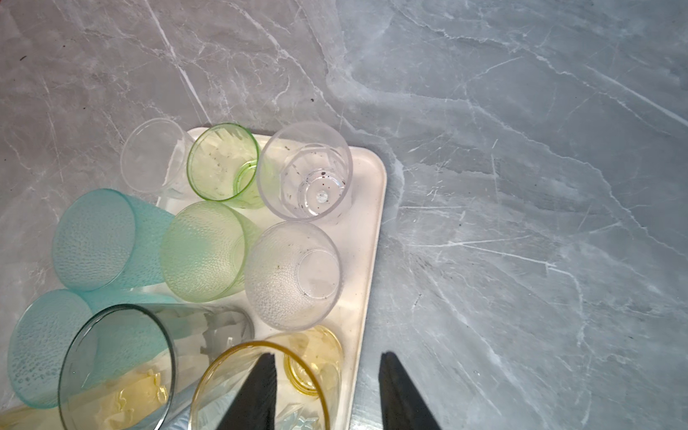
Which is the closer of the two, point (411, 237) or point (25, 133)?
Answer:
point (411, 237)
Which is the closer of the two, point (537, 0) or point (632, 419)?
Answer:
point (632, 419)
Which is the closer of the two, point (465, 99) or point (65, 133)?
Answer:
point (465, 99)
